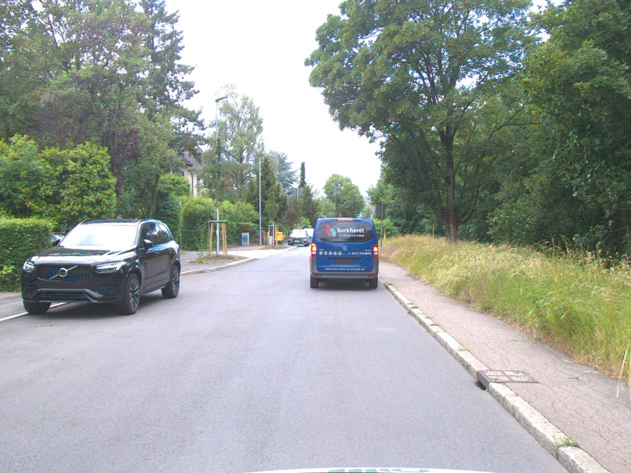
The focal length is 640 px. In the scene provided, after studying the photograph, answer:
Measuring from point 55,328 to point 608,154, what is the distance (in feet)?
54.7

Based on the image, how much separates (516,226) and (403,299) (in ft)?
94.2

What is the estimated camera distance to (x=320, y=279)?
56.1 ft

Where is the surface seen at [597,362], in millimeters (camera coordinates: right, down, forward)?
(3203, 1364, 7107)

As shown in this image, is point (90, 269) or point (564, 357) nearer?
point (564, 357)

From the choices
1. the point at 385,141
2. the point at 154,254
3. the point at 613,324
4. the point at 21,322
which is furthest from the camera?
the point at 385,141

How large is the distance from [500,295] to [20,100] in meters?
25.8

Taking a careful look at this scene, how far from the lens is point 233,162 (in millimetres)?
67495

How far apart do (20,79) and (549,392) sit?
2689 centimetres

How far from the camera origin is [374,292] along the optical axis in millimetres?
16053

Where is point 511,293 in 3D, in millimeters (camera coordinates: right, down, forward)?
(3355, 932, 10776)

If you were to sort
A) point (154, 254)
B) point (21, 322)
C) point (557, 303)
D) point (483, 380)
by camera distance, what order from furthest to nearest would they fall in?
1. point (154, 254)
2. point (21, 322)
3. point (557, 303)
4. point (483, 380)

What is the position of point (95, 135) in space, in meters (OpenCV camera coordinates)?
(-8.69, -3.82, 25.64)

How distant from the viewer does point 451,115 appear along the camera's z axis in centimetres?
3265

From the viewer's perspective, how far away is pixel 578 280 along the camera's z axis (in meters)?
9.01

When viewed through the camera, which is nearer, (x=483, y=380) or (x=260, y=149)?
(x=483, y=380)

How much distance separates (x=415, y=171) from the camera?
3722 cm

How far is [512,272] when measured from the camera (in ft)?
35.6

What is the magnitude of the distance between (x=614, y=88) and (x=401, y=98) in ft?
61.2

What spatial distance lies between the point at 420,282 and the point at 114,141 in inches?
590

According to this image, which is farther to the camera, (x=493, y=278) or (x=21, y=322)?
(x=493, y=278)

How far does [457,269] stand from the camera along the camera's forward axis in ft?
43.1

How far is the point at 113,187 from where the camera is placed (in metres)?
25.3
